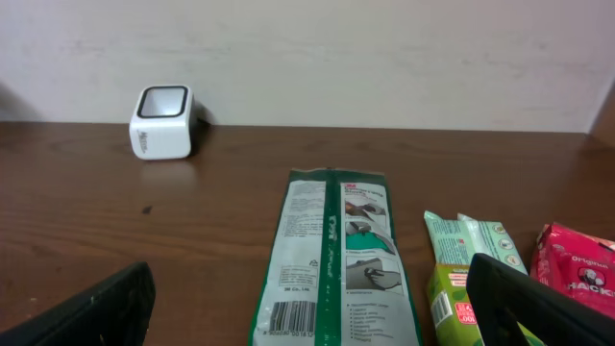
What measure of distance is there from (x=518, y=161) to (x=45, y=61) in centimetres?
85.3

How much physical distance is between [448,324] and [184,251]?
25.8 centimetres

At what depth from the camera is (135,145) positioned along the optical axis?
0.48 metres

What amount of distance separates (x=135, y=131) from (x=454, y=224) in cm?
45.4

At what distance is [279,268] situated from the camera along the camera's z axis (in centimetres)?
29.6

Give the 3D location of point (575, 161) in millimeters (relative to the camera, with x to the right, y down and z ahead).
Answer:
(455, -16, 519)

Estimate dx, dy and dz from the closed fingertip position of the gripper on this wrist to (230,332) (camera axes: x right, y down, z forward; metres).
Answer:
(-0.061, 0.097, 0.161)

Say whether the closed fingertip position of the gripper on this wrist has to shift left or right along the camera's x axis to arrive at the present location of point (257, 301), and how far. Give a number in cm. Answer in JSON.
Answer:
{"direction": "left", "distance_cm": 4.3}

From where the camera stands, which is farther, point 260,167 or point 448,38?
point 448,38

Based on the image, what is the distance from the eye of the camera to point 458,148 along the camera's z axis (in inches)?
21.79

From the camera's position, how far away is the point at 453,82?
0.58 m

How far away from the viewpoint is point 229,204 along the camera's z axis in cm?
40.2

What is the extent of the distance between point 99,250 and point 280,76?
39.6 cm

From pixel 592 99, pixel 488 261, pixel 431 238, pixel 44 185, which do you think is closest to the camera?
pixel 488 261

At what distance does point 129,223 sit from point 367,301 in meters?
0.29

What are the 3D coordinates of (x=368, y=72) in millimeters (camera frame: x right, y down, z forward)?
(117, -181, 569)

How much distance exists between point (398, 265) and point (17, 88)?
0.75m

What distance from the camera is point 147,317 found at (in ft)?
0.30

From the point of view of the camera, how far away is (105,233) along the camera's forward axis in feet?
1.16

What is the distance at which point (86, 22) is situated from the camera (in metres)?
0.53

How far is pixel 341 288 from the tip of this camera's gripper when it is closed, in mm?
192

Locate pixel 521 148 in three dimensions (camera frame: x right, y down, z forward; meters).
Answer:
(0.391, -0.042, 0.558)

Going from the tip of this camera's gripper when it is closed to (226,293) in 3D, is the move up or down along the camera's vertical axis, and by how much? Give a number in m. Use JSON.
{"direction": "down", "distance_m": 0.078}

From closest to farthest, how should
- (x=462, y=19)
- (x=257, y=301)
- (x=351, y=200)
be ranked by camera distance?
(x=257, y=301) → (x=351, y=200) → (x=462, y=19)

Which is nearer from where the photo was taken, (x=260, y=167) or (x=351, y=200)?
(x=351, y=200)

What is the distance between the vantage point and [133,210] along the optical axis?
0.39 m

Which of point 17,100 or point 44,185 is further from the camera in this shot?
point 17,100
